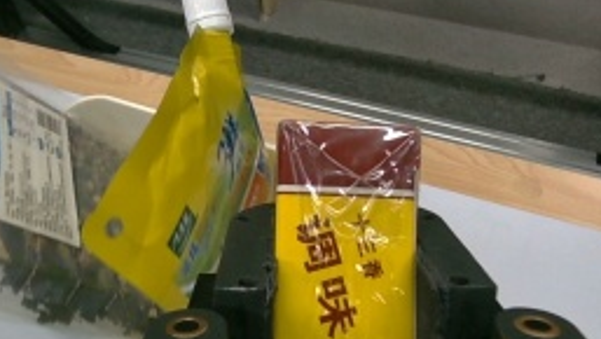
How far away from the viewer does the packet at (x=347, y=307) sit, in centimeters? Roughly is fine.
about 9 cm
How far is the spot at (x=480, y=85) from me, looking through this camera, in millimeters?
about 1400 mm
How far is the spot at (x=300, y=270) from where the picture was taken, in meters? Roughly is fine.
about 0.09 m
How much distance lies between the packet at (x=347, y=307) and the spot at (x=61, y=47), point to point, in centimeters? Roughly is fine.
about 167 cm
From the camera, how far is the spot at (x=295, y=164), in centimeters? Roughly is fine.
about 9 cm
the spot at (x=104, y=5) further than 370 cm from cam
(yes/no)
no
